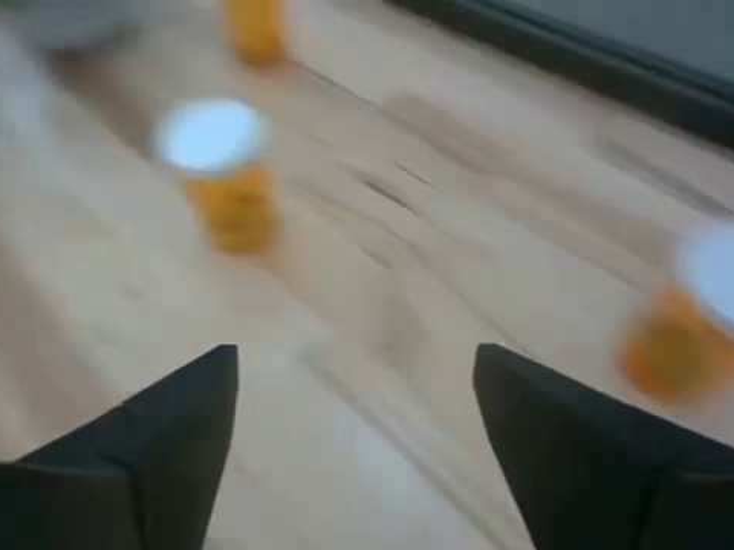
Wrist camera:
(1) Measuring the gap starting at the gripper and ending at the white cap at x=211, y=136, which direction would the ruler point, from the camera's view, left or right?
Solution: Left.
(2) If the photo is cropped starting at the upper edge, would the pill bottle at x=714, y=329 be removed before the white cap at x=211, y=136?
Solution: No.
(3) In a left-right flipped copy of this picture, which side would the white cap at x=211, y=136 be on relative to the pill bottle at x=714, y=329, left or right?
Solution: Right.
